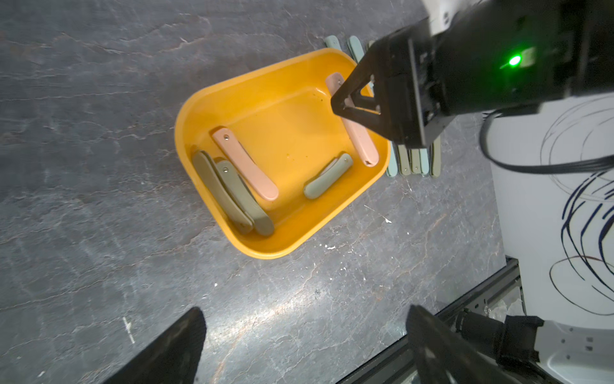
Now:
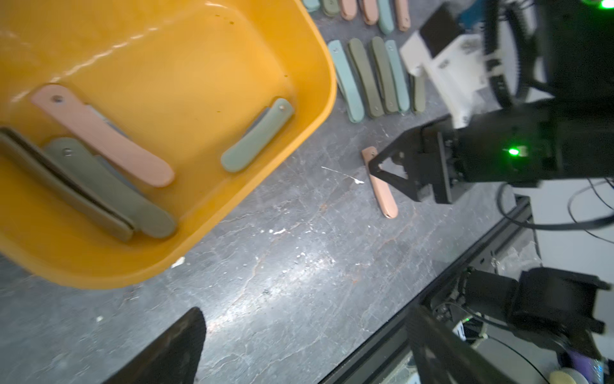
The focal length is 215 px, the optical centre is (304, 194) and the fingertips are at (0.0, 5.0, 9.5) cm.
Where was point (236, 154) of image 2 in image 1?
[314, 187]
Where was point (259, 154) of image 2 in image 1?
[327, 189]
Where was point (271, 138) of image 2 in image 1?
[336, 179]
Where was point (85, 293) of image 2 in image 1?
[211, 264]
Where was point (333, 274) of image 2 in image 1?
[363, 290]
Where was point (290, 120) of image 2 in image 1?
[349, 169]
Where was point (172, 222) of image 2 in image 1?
[273, 226]
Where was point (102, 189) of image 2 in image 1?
[240, 197]
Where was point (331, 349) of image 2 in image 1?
[355, 352]
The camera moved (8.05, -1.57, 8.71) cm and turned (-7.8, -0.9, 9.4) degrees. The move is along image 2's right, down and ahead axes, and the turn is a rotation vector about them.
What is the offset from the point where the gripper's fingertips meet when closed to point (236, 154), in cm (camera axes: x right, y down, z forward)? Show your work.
Same point in image 1: (314, 187)
Lens distortion: small
Without the rotation = (314, 187) rotated by (7.8, 0.9, -9.4) degrees = (314, 156)
Parallax in x = 314 − 236 = 78 px
Pixels from centre = 314 − 304 = 10 px
Depth = (focal length × move right − pixels from centre × move ahead) / parallax = (215 × 8.05 − 10 × 8.71) / 78 = (1730.75 − 87.1) / 78 = 1643.65 / 78 = 21.1 cm
Right of the camera ≈ -6.6 cm
Down from the camera ≈ -3.7 cm
Offset = (right, down, depth) − fingertips = (-6.6, -3.7, 21.1) − (0.0, 5.0, 9.5) = (-6.6, -8.7, 11.6) cm
Would the fingertips close on that exact spot? no
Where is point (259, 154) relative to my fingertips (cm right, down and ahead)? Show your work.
Same point in image 1: (327, 189)
Lens distortion: small
Without the rotation = (327, 189) rotated by (7.8, 0.9, -9.4) degrees = (327, 155)
Parallax in x = 327 − 259 = 68 px
Pixels from centre = 327 − 304 = 23 px
Depth = (focal length × move right − pixels from centre × move ahead) / parallax = (215 × 8.05 − 23 × 8.71) / 68 = (1730.75 − 200.33) / 68 = 1530.42 / 68 = 22.5 cm
Right of the camera ≈ -4.7 cm
Down from the camera ≈ -4.0 cm
Offset = (right, down, depth) − fingertips = (-4.7, -4.0, 22.5) − (0.0, 5.0, 9.5) = (-4.7, -9.0, 13.0) cm
Would the fingertips close on that exact spot? no
